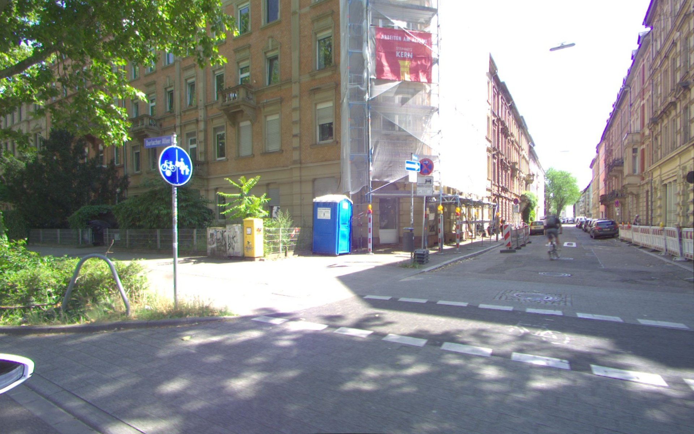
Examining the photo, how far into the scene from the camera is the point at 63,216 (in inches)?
874

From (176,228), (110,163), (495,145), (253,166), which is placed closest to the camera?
(176,228)

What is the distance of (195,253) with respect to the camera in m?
13.8

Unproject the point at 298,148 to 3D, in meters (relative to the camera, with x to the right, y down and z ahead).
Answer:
(-2.56, -3.76, 18.55)

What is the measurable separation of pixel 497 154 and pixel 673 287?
30.0 m

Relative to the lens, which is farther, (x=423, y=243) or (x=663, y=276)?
(x=423, y=243)

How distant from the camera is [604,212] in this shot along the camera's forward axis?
65.3 m

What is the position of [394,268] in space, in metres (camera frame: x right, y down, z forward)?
(1.42, 1.30, 10.62)

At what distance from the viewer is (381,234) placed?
17.6 metres

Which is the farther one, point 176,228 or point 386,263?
point 176,228

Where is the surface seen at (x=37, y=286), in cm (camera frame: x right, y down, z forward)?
(-494, 96, 565)

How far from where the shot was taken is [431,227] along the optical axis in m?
20.1

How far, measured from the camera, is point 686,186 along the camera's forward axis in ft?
66.4

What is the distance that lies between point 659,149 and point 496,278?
25405mm

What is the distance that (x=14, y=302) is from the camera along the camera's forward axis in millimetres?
5438

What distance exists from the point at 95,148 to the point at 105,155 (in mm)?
1741

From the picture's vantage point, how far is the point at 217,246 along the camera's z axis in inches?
499

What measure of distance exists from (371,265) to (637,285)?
21.9ft

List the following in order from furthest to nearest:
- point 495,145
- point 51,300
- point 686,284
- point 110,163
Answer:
point 495,145 → point 110,163 → point 686,284 → point 51,300

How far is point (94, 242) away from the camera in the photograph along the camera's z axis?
69.6 ft

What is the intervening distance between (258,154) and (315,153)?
4.23 meters

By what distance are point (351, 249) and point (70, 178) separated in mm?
18956

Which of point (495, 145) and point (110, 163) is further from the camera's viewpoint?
point (495, 145)
